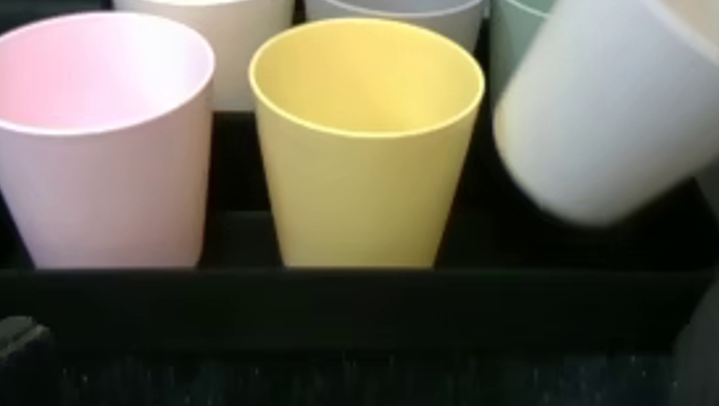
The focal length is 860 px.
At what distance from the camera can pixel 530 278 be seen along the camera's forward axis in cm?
26.8

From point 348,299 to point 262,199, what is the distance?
9.3 cm

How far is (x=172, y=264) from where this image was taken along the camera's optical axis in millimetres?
291

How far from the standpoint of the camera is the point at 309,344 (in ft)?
0.95

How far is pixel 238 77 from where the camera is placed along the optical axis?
0.34 metres

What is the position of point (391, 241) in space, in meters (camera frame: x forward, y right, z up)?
(0.273, 0.011, -0.012)

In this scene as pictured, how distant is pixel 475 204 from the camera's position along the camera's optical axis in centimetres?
35.7

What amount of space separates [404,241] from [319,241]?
27 millimetres

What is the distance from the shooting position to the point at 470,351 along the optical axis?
0.29 metres

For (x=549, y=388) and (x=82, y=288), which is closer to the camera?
(x=82, y=288)

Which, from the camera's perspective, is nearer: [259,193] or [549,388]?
[549,388]

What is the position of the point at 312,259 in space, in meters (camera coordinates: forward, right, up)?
(0.286, -0.015, -0.018)

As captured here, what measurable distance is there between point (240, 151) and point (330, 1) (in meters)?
0.07

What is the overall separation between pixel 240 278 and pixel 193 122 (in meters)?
0.05

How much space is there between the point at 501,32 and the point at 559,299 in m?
0.12

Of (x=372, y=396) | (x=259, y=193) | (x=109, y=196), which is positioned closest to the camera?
(x=109, y=196)

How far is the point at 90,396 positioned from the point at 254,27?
14.5 cm

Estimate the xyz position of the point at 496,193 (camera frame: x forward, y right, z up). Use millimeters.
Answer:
(352, 57, 4)

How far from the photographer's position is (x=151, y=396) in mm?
285

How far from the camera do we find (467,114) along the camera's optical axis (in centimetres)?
25.0

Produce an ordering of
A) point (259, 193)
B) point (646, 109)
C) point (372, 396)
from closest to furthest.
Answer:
point (646, 109), point (372, 396), point (259, 193)

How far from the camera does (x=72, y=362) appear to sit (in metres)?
0.29
